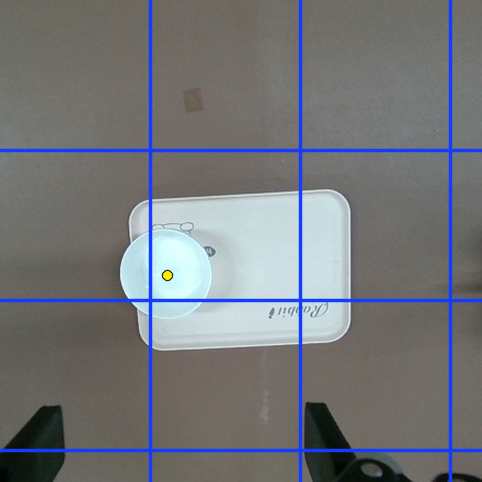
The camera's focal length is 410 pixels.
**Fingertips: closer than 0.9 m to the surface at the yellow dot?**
yes

